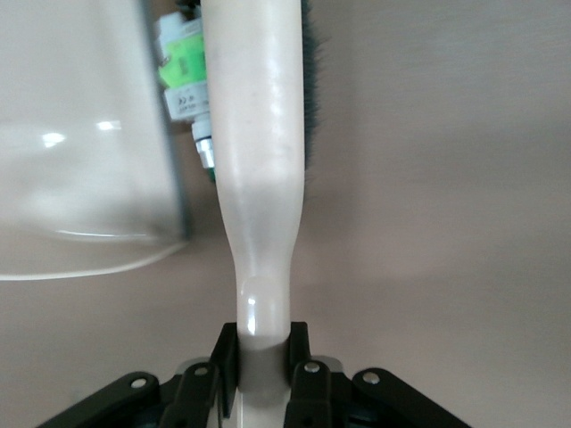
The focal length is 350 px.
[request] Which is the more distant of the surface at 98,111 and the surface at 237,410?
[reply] Looking at the surface at 98,111 and the surface at 237,410, the one further back is the surface at 98,111.
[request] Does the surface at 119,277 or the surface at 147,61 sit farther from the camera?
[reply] Out of the surface at 119,277 and the surface at 147,61, the one further from the camera is the surface at 119,277.
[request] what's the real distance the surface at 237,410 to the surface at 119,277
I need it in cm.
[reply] The segment joining the surface at 237,410 and the surface at 119,277 has a length of 12.6 cm.
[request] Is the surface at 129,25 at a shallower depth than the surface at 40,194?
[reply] yes
